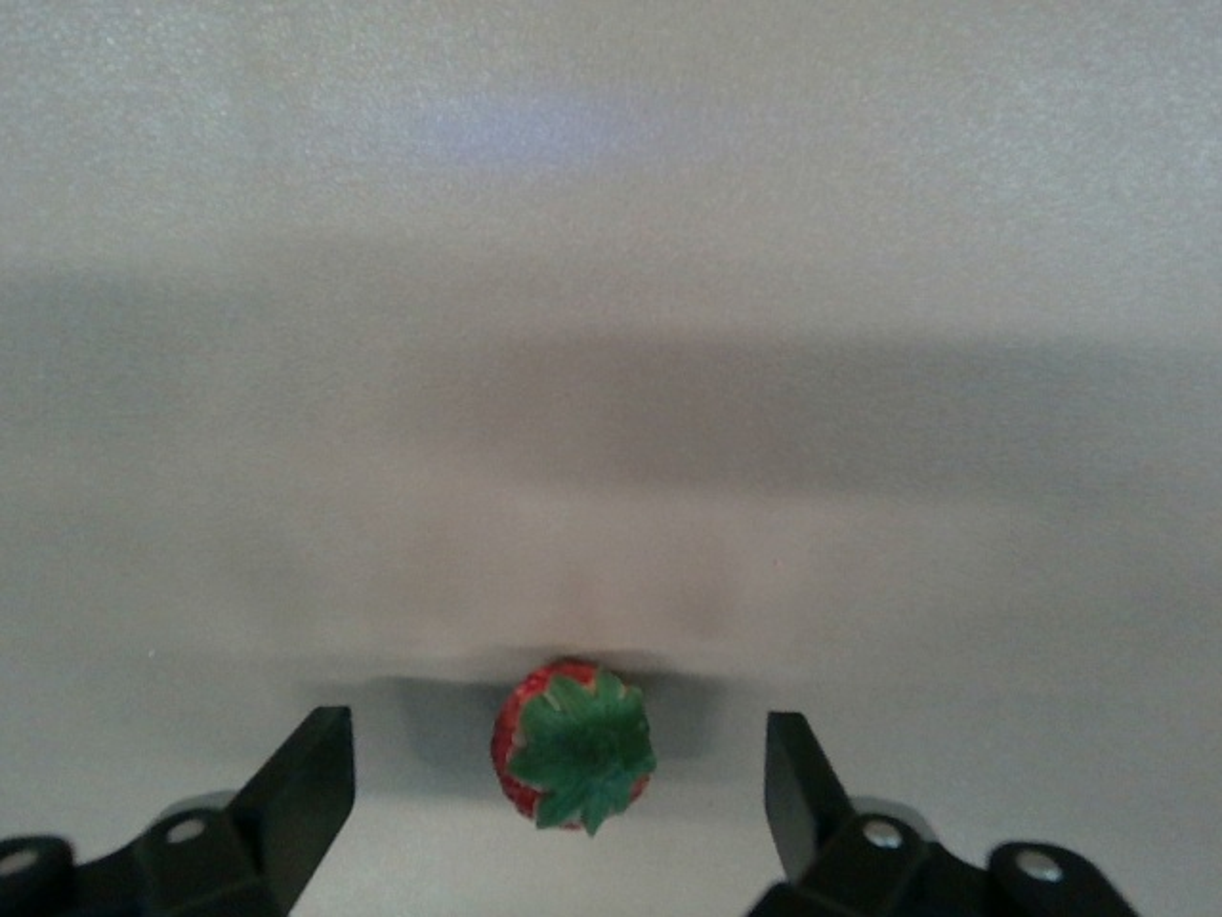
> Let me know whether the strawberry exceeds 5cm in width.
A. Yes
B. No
B
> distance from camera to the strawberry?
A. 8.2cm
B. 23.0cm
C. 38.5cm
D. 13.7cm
D
